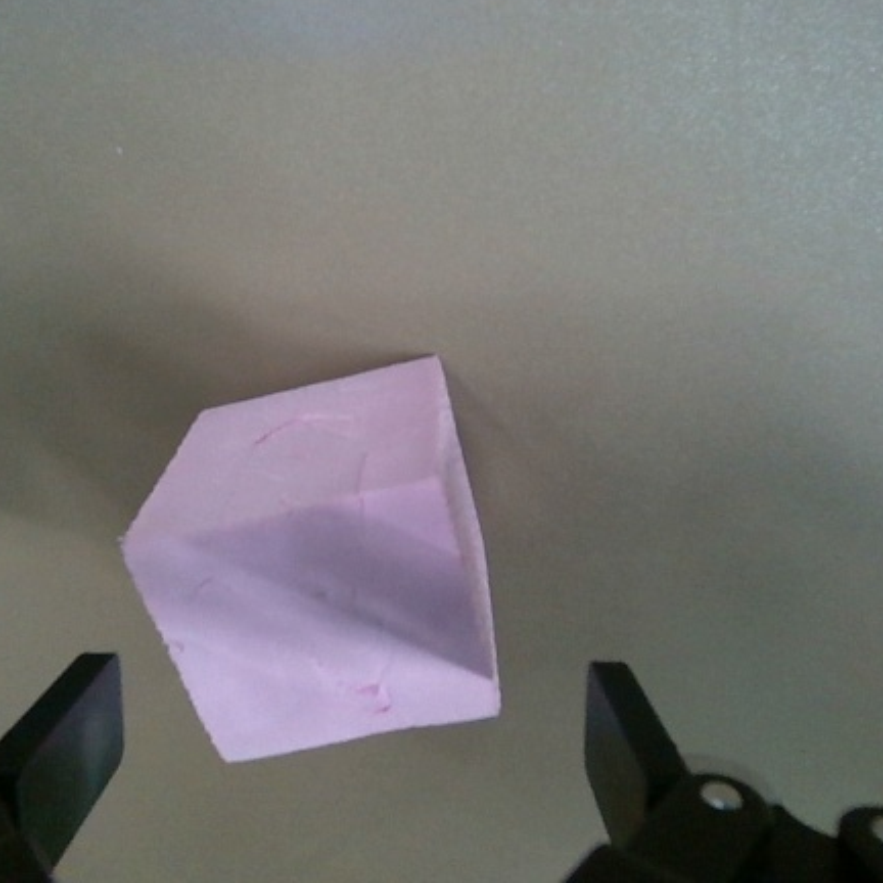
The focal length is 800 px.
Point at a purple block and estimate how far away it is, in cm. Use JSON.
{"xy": [305, 550], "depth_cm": 14.2}
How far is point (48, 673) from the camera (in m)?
0.24
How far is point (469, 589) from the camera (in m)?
0.14
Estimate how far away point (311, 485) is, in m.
0.15
